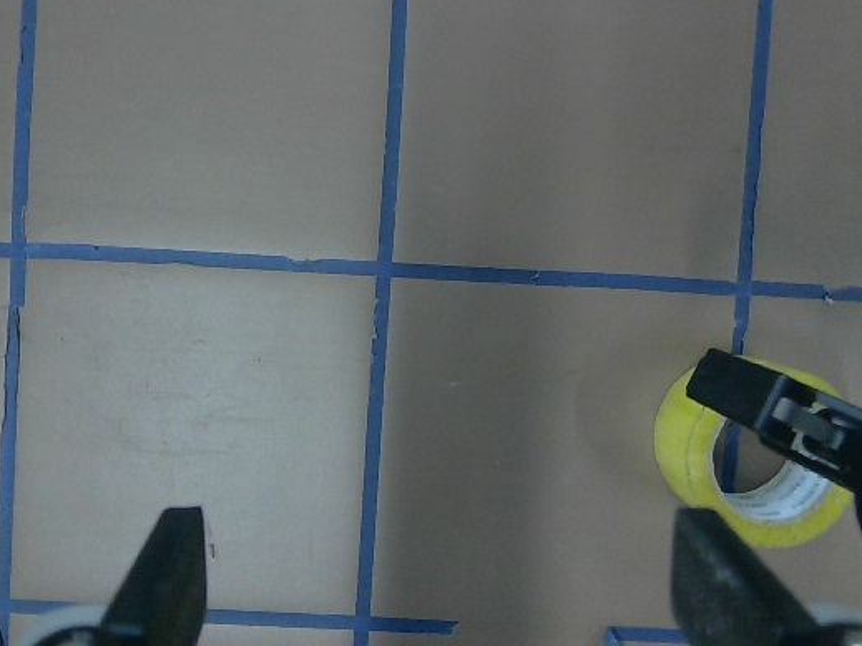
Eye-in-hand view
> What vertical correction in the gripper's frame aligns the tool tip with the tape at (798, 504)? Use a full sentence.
The up/down offset of the tape at (798, 504) from the tool axis, in the tool frame, is 13.7 centimetres down.
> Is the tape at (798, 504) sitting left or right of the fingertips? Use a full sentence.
Compared with the jaws, the tape at (798, 504) is off to the right.
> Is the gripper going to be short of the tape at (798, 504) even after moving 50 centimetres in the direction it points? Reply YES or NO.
NO.
